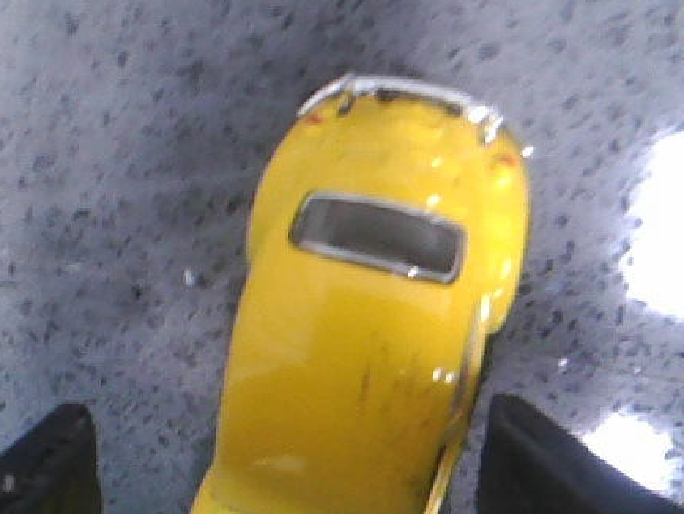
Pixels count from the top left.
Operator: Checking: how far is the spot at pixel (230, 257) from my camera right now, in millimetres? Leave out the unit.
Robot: 150
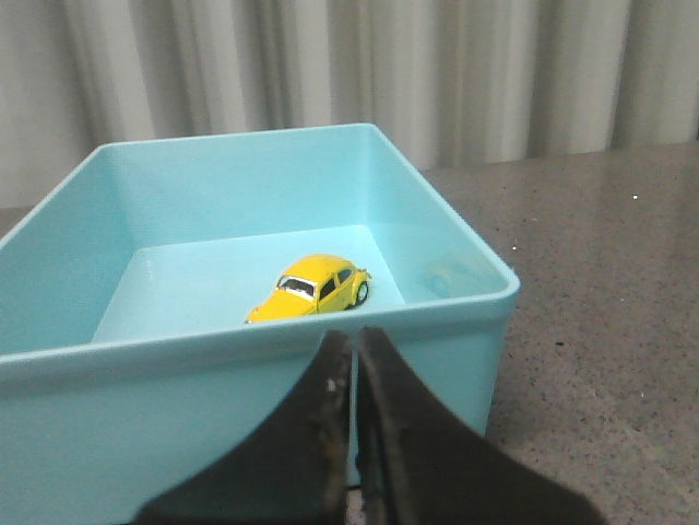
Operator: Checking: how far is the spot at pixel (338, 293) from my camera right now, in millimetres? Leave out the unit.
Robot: 373
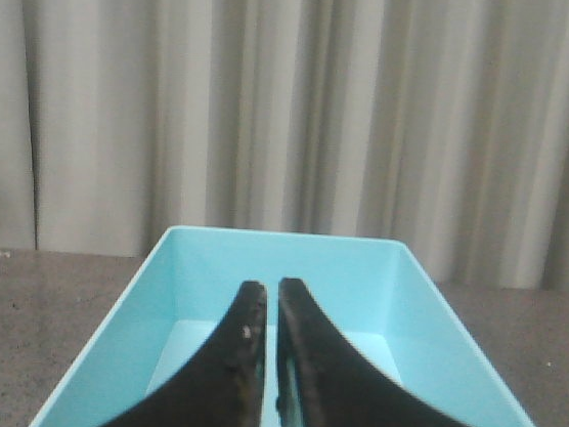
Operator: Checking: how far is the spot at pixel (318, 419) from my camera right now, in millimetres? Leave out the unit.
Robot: 61
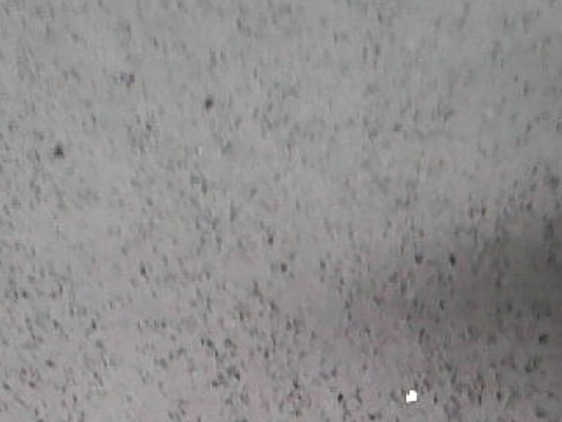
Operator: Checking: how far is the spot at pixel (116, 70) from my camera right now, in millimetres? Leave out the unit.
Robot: 333
